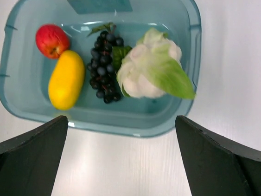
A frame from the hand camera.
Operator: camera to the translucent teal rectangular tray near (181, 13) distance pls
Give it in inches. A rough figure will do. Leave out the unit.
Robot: 11
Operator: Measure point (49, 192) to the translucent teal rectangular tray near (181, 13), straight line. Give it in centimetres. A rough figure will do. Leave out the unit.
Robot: 30
